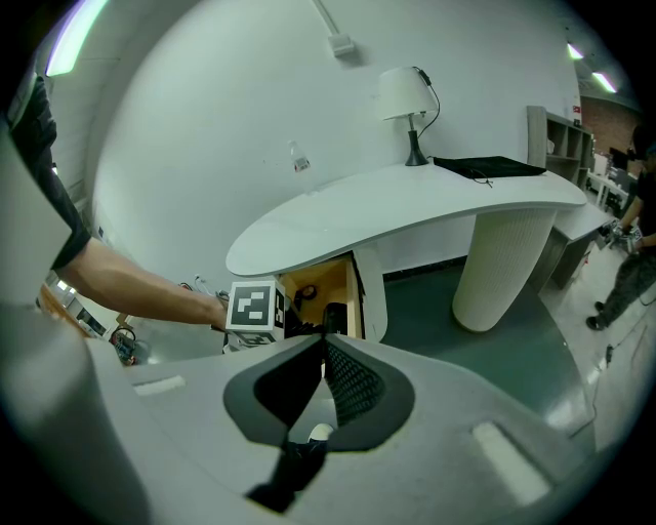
Q1. how far apart point (453, 156) and the drawer @ (326, 283)
No need to be exact. Reply in plain English.
A1. A straight line from point (453, 156) to the drawer @ (326, 283) would be 81 centimeters long.

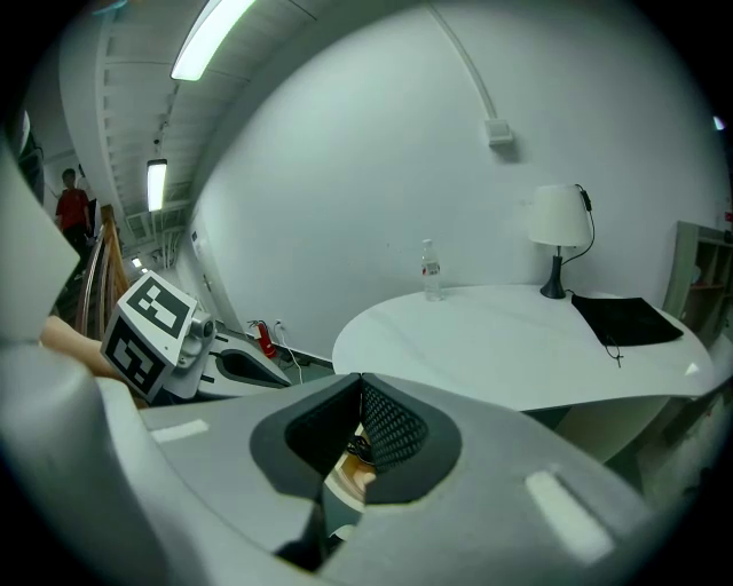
Q2. how far apart point (396, 357) and point (285, 230)
No need to be exact. Reply in plain English.
A2. A straight line from point (396, 357) to point (285, 230) would be 103 centimeters long.

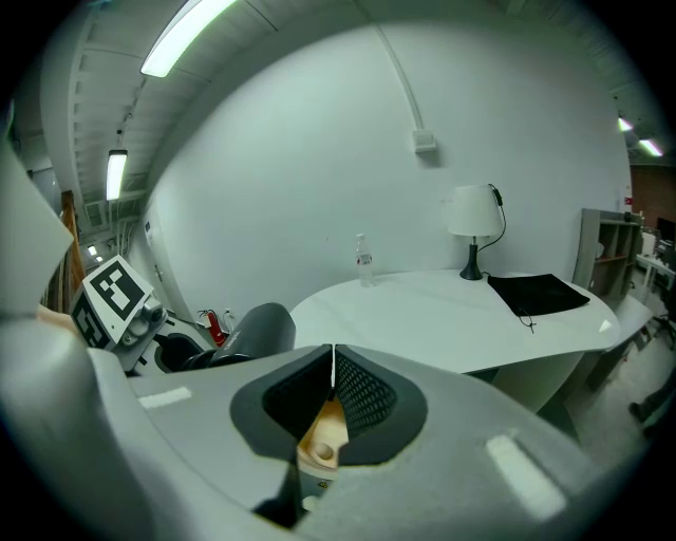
Q3. how far apart point (352, 232) and the dryer @ (255, 331)
No need to be exact. Reply in plain English.
A3. A straight line from point (352, 232) to the dryer @ (255, 331) would be 69 centimeters long.

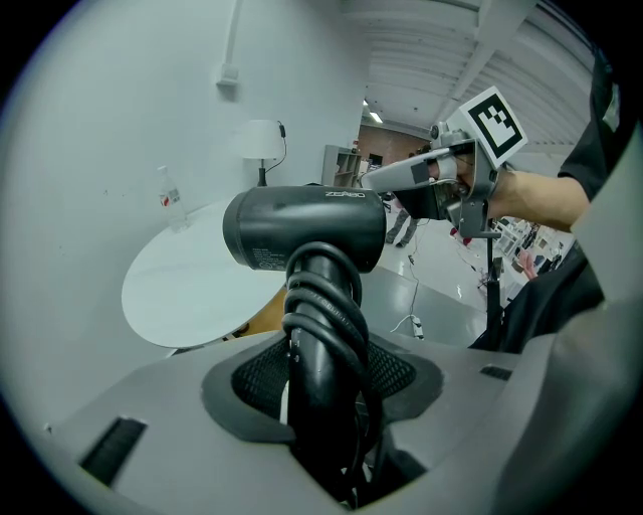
Q4. how far apart the barrel @ (302, 226) and point (345, 139)
No need to be exact. Reply in plain English.
A4. A straight line from the barrel @ (302, 226) to point (345, 139) would be 193 centimeters long.

